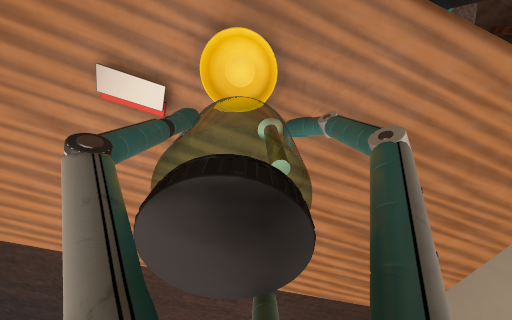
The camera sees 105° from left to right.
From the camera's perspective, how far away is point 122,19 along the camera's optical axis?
1.180 feet

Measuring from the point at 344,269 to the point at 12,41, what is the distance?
106.2cm

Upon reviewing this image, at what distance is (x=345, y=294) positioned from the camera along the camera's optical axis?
80.6 cm

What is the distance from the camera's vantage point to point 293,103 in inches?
17.23

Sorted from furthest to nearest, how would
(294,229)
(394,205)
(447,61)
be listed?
(447,61), (294,229), (394,205)

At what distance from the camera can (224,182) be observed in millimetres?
73

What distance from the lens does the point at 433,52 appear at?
396 millimetres

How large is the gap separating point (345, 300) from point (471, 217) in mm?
547

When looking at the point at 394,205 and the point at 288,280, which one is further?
the point at 288,280

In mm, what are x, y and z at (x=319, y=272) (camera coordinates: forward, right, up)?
(732, 235, -416)

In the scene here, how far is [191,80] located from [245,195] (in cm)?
40.1

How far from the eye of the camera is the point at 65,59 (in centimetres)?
38.8

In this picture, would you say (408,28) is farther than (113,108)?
No

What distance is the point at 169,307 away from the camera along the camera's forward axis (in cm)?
240.7

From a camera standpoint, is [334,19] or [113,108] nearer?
[334,19]

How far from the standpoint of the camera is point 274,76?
1.200 feet

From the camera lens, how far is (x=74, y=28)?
0.365 metres

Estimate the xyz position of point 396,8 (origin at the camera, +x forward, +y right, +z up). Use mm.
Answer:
(361, 256, 276)

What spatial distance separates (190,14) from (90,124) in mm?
329

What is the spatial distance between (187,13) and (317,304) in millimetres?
3056

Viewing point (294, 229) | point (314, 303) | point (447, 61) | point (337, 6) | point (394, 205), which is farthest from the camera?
point (314, 303)

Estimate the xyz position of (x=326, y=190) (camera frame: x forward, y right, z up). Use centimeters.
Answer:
(55.3, 19.7, -8.5)

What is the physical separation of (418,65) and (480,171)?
37.5 cm
